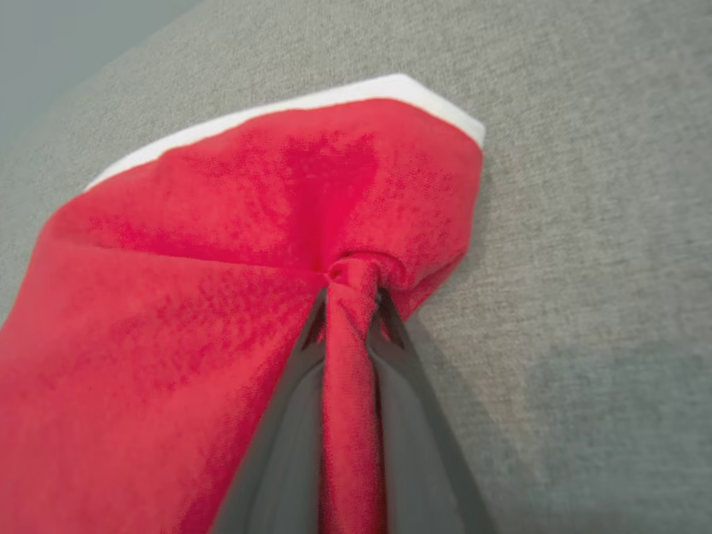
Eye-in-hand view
What's the camera's distance to point (678, 363)? Give it in millimeters. Roughly is fine. Tell me briefly. -> Maybe 82 mm.
i need the depth for point (497, 188)
Give it in millimeters. Roughly is fine. Answer in a sentence. -> The depth is 108 mm.
Estimate how far from the lens point (495, 419) is. Give it in millimeters. Roughly is fine. Answer in a sentence. -> The camera is 92 mm from point (495, 419).
Camera distance of point (691, 50)? Give it in millimeters. Roughly is fine. Tell me briefly. -> Estimated at 100 mm.
Which sits in front relative to the camera, point (614, 275) or point (78, 178)? Answer in a sentence. -> Point (614, 275) sits closer.
What distance separates point (60, 163) from the camera? Give it in millimeters. Roughly is fine. Answer in a sentence. -> It's 227 mm away.
